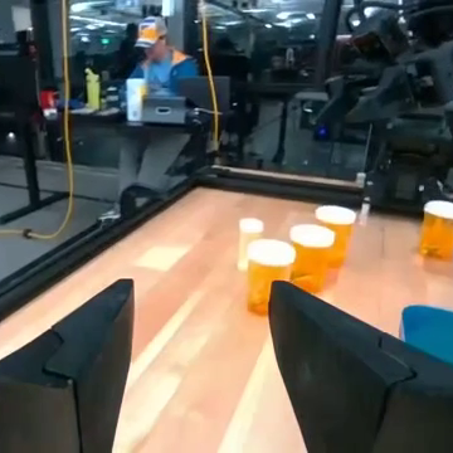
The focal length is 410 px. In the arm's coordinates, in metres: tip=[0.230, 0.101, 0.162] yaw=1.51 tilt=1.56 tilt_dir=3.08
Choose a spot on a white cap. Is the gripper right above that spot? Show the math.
White cap: at (315, 237)
Going straight down, the gripper lands: below the picture
Offset right in the picture ≈ 0.147 m
Offset up in the picture ≈ 0.304 m
Picture right, in the arm's axes = (cos(yaw), sin(yaw)) = (cos(1.51), sin(1.51)) = (0.061, 0.998)
Picture up, in the arm's axes = (-sin(yaw), cos(yaw)) = (-0.998, 0.061)
Move = offset right × picture right + offset up × picture up = 0.147 × (0.061, 0.998) + 0.304 × (-0.998, 0.061) = (-0.294, 0.165) m
New position = tip + move = (0.230, 0.101) + (-0.294, 0.165) = (-0.064, 0.266) m
Distance to move = √((-0.294)² + 0.165²) = 0.337 m
Lined up (within 0.02 m)? 0.337 ≥ 0.02, so no
